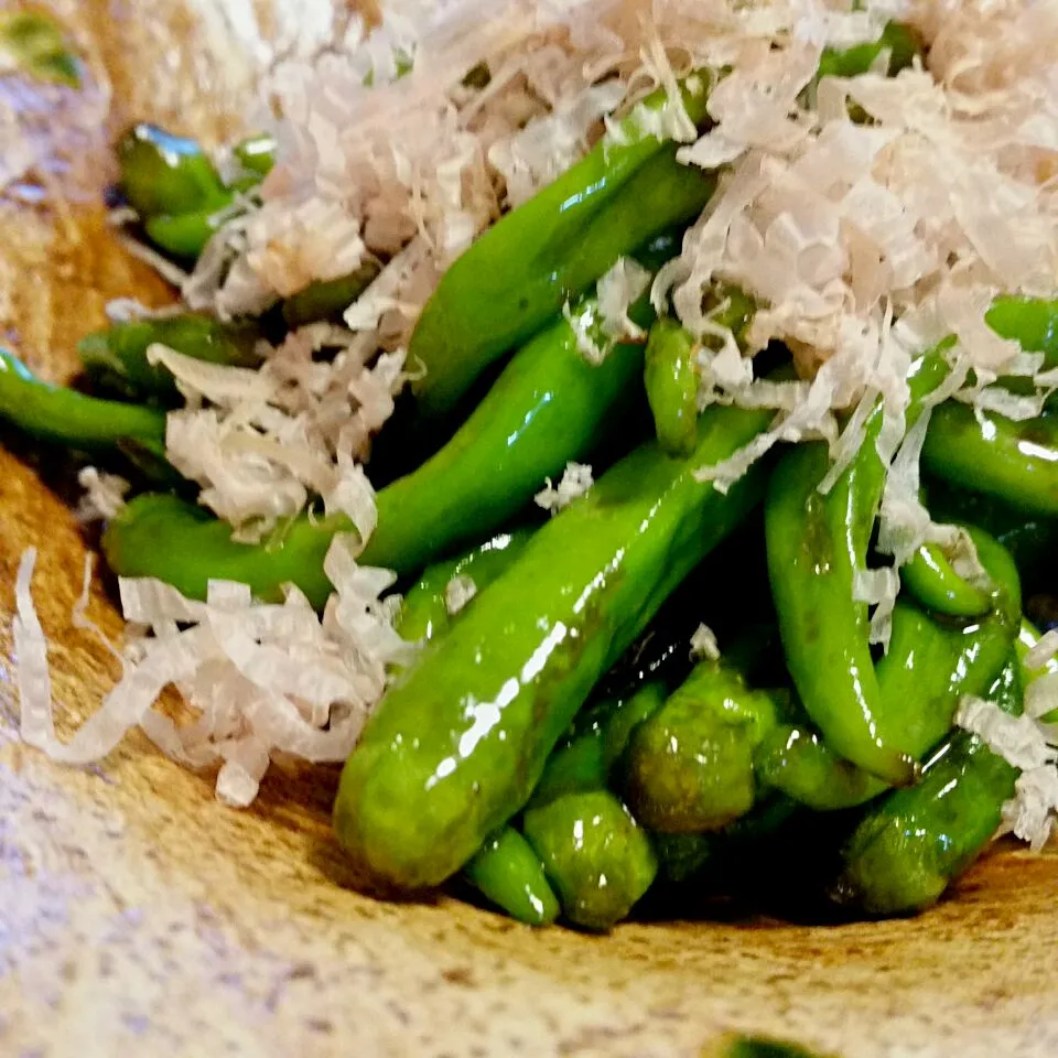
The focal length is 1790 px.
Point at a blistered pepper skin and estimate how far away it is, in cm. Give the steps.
Location: (530, 659)
Opposite edges: (358, 861), (745, 411)
Span in the image = √((745 − 358)² + (861 − 411)²) = 594 px
True span ≈ 6.0 cm
Depth = focal length × true span ÷ span in the image = 1790 × 6.0 ÷ 594 = 18.1 cm
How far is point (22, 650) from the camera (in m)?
0.19
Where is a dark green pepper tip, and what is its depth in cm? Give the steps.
Location: (168, 173)
Opposite edges: (117, 146), (225, 204)
Span in the image = √((225 − 117)² + (204 − 146)²) = 123 px
True span ≈ 1.8 cm
Depth = focal length × true span ÷ span in the image = 1790 × 1.8 ÷ 123 = 26.2 cm
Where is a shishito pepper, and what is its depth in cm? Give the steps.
Location: (429, 496)
Opposite edges: (125, 575), (640, 368)
Span in the image = √((640 − 125)² + (575 − 368)²) = 555 px
True span ≈ 6.2 cm
Depth = focal length × true span ÷ span in the image = 1790 × 6.2 ÷ 555 = 20.0 cm
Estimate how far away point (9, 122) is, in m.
0.25
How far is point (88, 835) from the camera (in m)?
0.17
